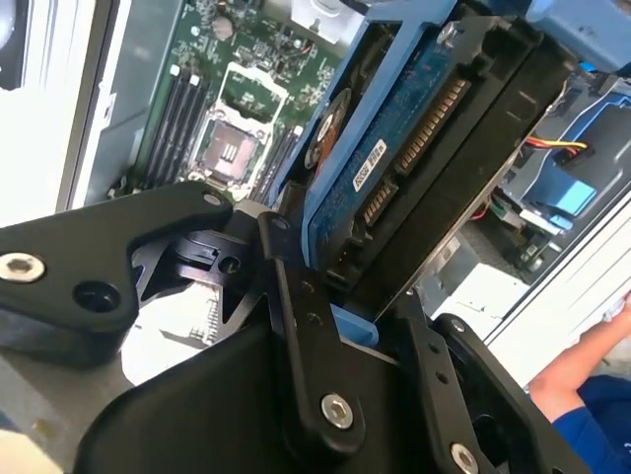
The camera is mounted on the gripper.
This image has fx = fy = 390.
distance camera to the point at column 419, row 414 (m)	0.078
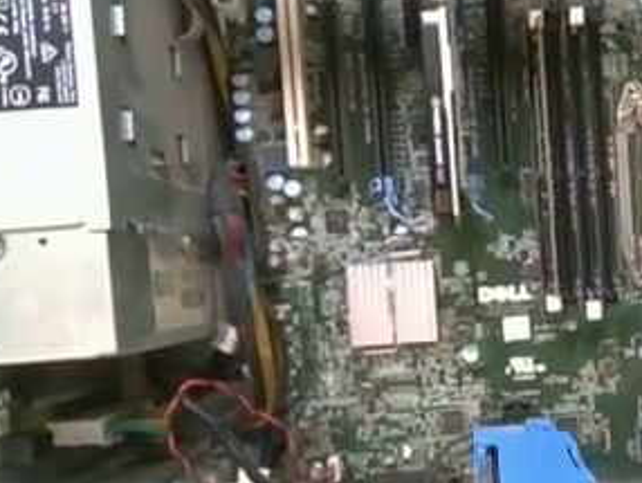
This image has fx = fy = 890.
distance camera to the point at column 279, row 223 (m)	0.467
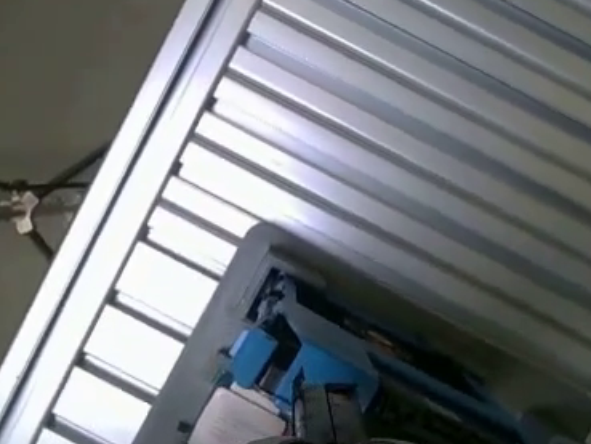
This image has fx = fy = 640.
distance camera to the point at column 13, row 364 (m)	0.346
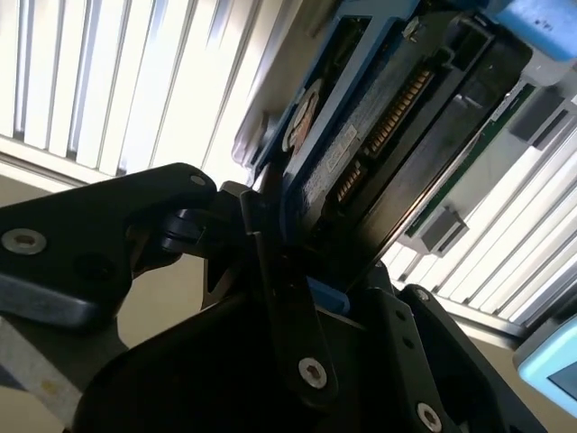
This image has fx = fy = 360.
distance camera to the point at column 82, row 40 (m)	0.246
